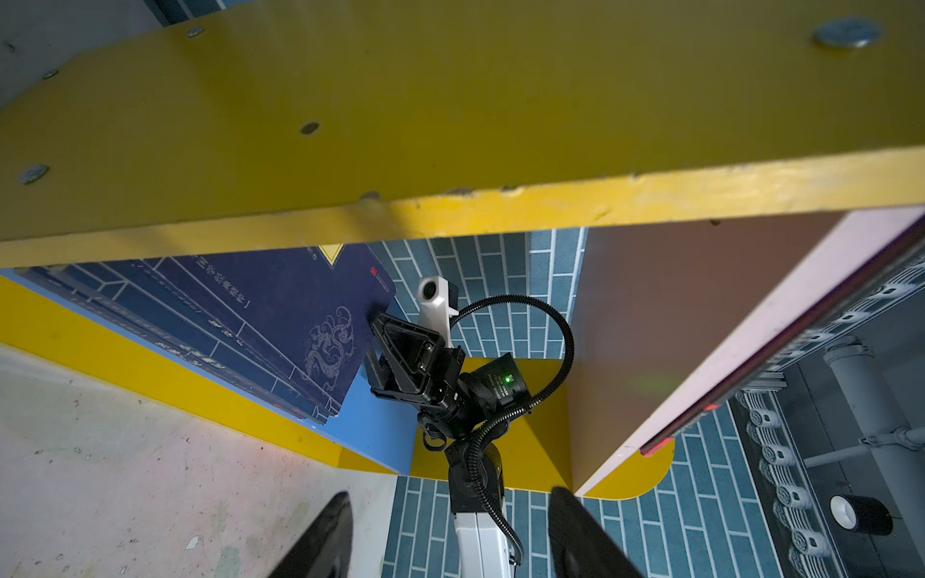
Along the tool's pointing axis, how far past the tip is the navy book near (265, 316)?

Around 0.106 meters.

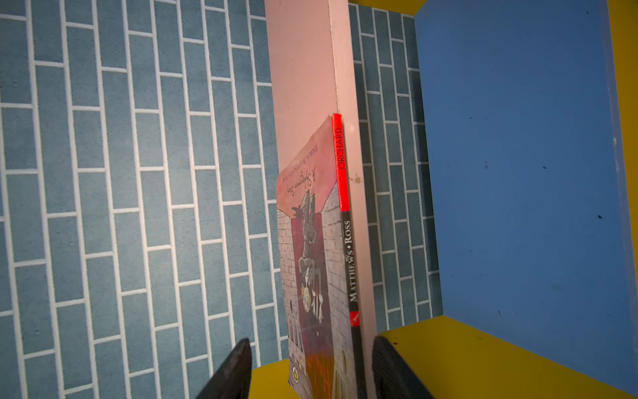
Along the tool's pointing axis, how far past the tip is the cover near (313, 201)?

Around 0.063 meters.

